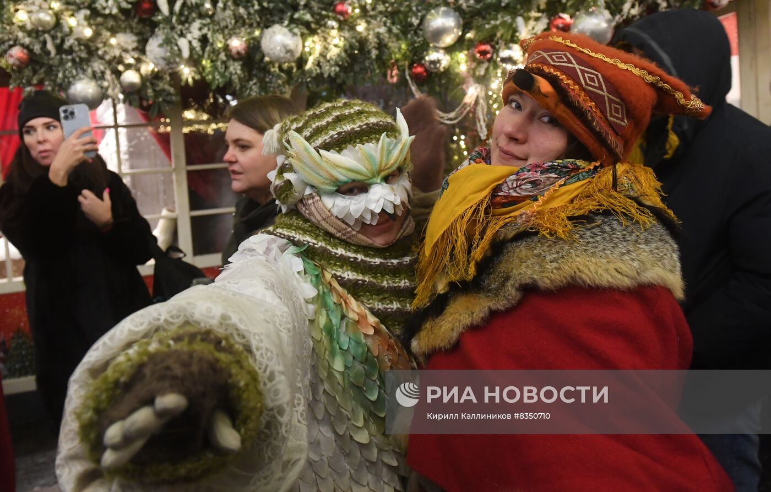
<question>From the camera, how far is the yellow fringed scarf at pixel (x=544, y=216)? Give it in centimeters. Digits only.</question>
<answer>113.9</answer>
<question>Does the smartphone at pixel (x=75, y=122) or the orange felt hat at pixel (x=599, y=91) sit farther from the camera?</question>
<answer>smartphone</answer>
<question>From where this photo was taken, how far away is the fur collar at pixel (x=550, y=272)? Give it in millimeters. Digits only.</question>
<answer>1107</answer>
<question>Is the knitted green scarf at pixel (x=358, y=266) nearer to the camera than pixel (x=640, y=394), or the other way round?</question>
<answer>pixel (x=640, y=394)</answer>
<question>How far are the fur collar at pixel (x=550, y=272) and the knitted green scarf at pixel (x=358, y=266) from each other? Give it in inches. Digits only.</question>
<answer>13.9</answer>
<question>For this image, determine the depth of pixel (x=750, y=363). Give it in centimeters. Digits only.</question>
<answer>155.2</answer>
